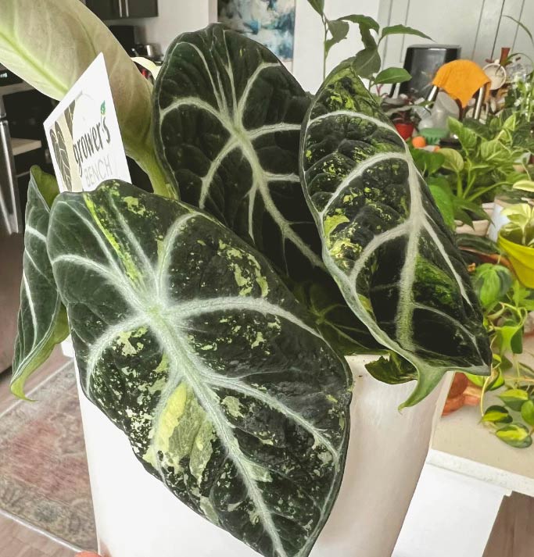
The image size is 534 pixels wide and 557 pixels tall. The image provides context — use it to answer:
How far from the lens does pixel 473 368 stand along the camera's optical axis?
200mm

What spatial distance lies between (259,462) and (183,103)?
0.18m

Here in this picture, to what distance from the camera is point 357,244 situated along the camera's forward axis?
0.21 meters

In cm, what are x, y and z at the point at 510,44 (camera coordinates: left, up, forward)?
(-184, 177, 403)

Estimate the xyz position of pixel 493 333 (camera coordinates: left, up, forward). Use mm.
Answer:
(-289, -70, 681)

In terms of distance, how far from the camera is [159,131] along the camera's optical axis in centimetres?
27

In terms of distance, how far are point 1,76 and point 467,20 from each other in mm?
3474

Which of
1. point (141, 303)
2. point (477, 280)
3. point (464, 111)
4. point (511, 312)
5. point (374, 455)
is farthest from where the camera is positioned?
point (464, 111)

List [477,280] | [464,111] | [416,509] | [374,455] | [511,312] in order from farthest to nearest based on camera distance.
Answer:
[464,111] > [416,509] > [511,312] > [477,280] > [374,455]

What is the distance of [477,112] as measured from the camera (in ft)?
5.80

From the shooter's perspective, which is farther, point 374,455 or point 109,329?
point 374,455

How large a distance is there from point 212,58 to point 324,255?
0.49ft

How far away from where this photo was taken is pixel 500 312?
2.22 feet

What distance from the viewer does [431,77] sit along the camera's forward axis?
232cm

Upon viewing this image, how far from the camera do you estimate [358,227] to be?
0.69 feet

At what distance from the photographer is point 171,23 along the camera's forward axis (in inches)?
143

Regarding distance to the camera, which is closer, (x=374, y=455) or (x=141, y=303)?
(x=141, y=303)

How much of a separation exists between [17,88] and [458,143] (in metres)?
1.66

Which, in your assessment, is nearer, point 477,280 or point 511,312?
point 477,280

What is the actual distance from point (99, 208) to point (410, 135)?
1.46 m

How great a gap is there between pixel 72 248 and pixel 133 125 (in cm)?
13

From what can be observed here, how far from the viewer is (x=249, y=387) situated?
0.21 metres

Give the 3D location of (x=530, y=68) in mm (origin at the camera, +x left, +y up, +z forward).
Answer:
(-1967, 1570, 3980)
